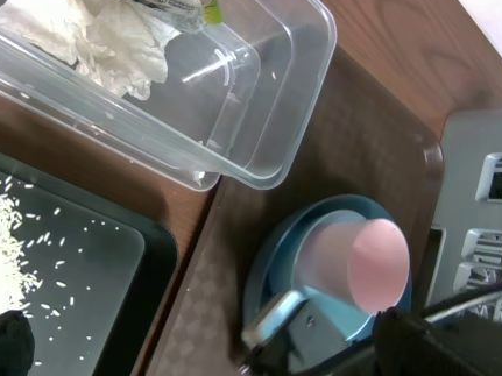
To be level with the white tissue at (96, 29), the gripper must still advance 19.0 cm.
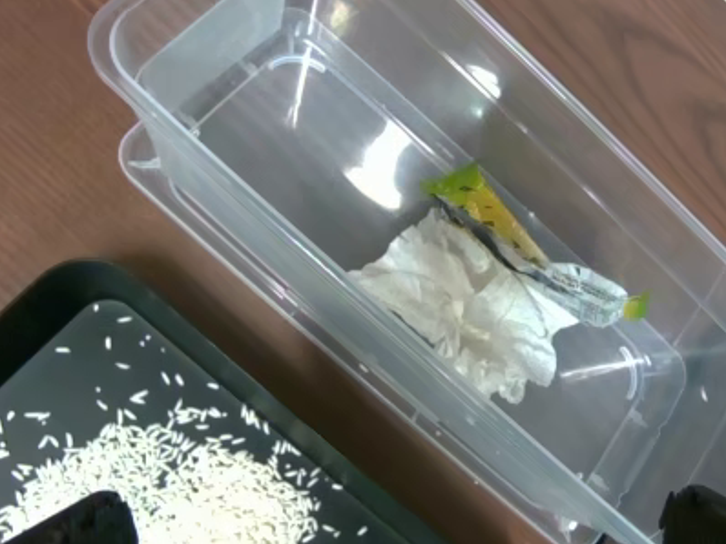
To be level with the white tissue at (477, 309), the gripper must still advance 19.6 cm.
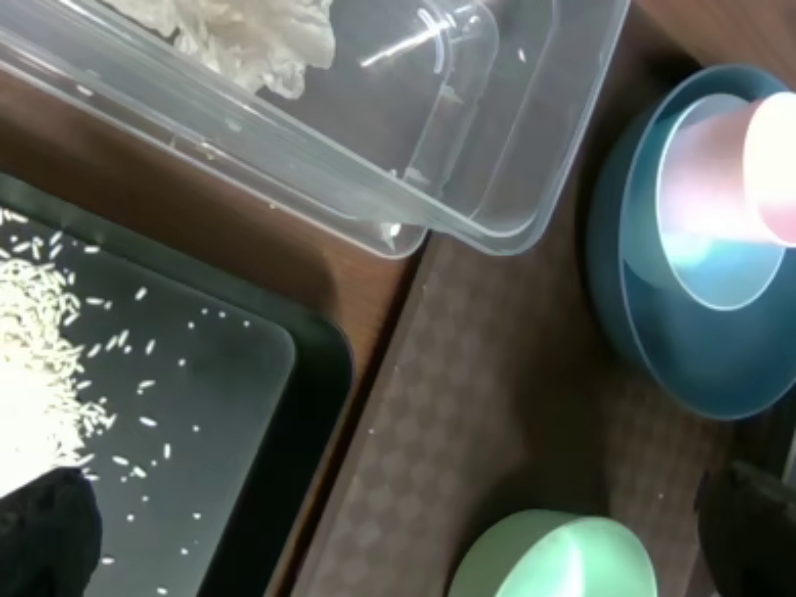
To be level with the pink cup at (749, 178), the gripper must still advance 22.7 cm.
